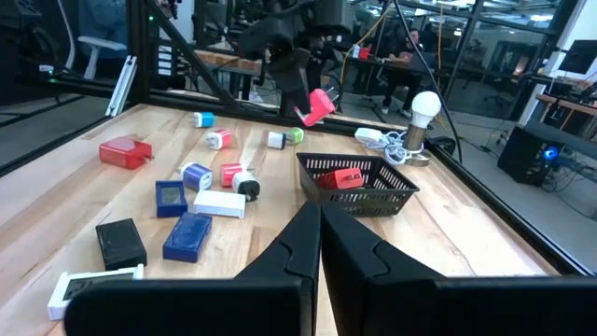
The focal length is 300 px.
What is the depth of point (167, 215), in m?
0.36
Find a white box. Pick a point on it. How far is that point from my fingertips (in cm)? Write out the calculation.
Where the fingertips would meet: at (327, 220), depth ~ 10.9 cm
White box: at (220, 203), depth ~ 38.1 cm
Forward = object depth - fingertip depth = 38.1 - 10.9 = 27.2 cm
Right of the fingertips ~ -10.8 cm
Down from the fingertips ~ 2.6 cm
Total distance = sqrt(forward**2 + right**2 + down**2) = sqrt(27.2**2 + (-10.8)**2 + 2.6**2) = 29.4 cm
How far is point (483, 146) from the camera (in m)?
3.91
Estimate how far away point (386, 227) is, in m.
0.43
